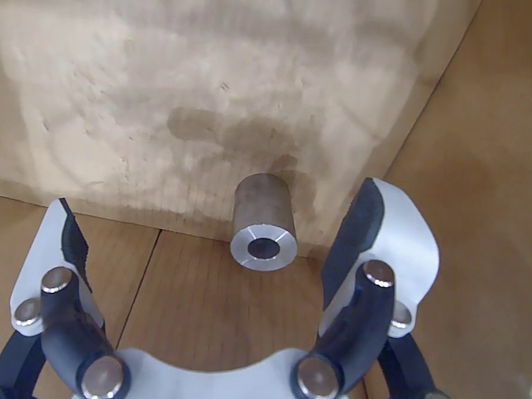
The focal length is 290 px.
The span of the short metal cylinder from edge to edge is 0.037 m.
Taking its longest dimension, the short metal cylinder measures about 0.063 m.
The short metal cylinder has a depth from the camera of 0.169 m.
